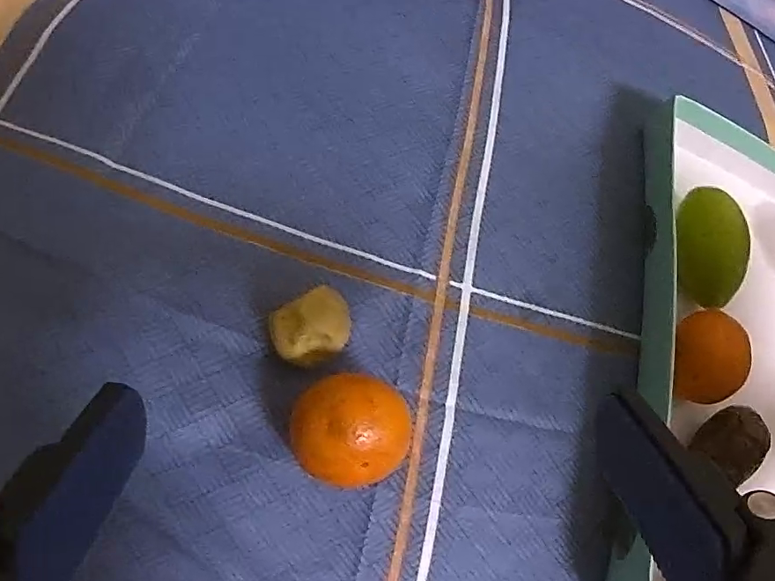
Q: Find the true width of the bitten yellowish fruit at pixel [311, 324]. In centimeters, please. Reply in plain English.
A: Something like 2.6 cm.
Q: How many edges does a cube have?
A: A cube has 12 edges.
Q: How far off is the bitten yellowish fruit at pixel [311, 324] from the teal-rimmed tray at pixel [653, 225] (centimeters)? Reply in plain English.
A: The distance is about 15.6 cm.
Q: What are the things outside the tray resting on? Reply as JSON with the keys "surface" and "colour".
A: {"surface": "cloth with white and tan stripes", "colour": "blue"}
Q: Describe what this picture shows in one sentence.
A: An orange fruit and a small yellowish lump sit on a striped blue cloth between two dark gripper fingers, with a tray holding more fruit-like items at the right.
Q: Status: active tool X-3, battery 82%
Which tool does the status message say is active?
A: Tool X-3
